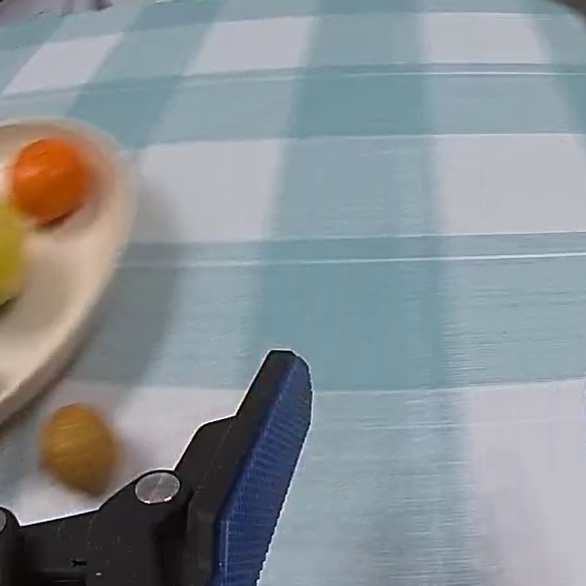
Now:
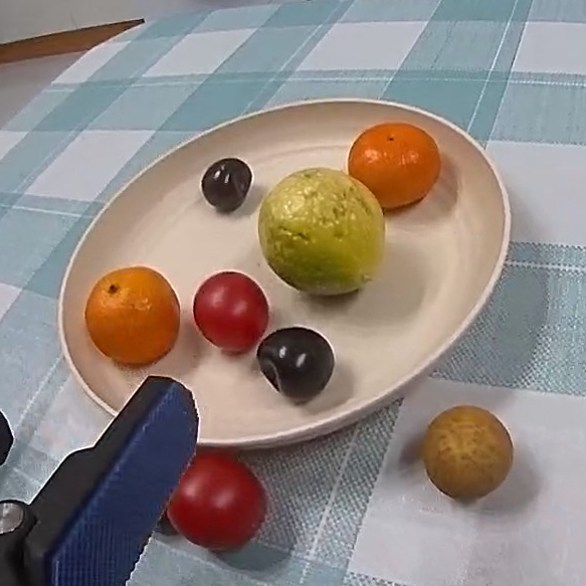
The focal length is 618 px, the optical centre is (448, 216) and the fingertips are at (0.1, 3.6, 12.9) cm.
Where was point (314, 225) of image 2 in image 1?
out of view
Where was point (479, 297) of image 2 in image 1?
[92, 300]
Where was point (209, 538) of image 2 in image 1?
out of view
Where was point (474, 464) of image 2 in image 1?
[74, 460]
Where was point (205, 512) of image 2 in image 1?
out of view
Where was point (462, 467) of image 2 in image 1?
[65, 463]
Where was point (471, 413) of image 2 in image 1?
[71, 410]
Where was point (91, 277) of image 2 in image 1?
out of view
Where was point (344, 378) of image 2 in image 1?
out of view
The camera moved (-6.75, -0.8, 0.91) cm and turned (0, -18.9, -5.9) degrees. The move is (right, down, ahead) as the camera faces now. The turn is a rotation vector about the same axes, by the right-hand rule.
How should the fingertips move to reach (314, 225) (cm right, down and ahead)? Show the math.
In image 1: out of view, so can't triangulate
Estimated depth ≈ 21.2 cm
Right of the camera = (x - centre x) × depth / focal length = (314 - 448) × 21.2 / 618 = -4.6 cm
Down from the camera = (y - centre y) × depth / focal length = (225 - 216) × 21.2 / 618 = 0.3 cm
From the fingertips = (right, down, depth) - fingertips = (-4.6, 0.3, 21.2) - (0.1, 3.6, 12.9) = (-4.7, -3.3, 8.3) cm
Would closing now pinch that exact spot? no
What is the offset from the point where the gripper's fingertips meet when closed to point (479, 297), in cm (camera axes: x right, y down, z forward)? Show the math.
In image 1: (92, 300)
Lens distortion: too large to triangulate
Estimated depth ≈ 20.5 cm
Right of the camera = (x - centre x) × depth / focal length = (479 - 448) × 20.5 / 618 = 1.0 cm
Down from the camera = (y - centre y) × depth / focal length = (297 - 216) × 20.5 / 618 = 2.7 cm
From the fingertips = (right, down, depth) - fingertips = (1.0, 2.7, 20.5) - (0.1, 3.6, 12.9) = (0.9, -0.9, 7.6) cm
Would closing now pinch that exact spot? no
